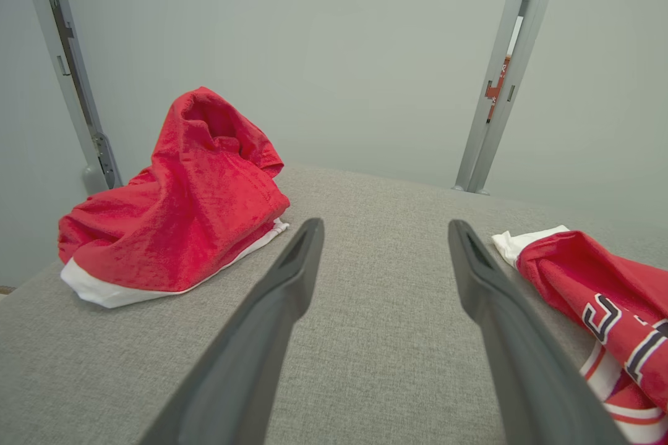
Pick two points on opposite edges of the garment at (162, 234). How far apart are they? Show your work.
True size ≈ 19.9 cm
Endpoints: (97, 303), (261, 132)
Apparent size = √((261 − 97)² + (303 − 132)²) = 237 px
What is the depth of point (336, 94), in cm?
69.3
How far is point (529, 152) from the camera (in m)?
0.717
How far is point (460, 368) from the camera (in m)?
0.208
